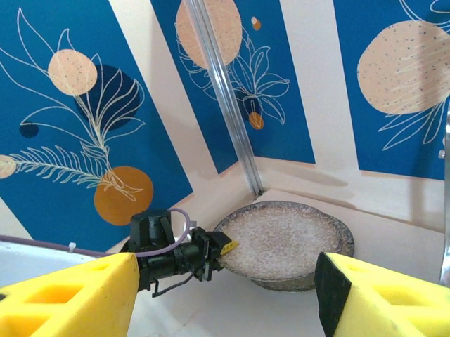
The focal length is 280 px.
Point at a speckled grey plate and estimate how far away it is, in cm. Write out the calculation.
Position in the image: (282, 236)
Edge pixels: (238, 246), (354, 246)
Apparent span = 354 - 238 = 116 px
True span ~ 25.5 cm
Depth = focal length * true span / apparent span = 280 * 25.5 / 116 = 61.6 cm
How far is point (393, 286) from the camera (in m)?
0.071
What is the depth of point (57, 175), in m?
0.642
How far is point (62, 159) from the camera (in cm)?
64.5
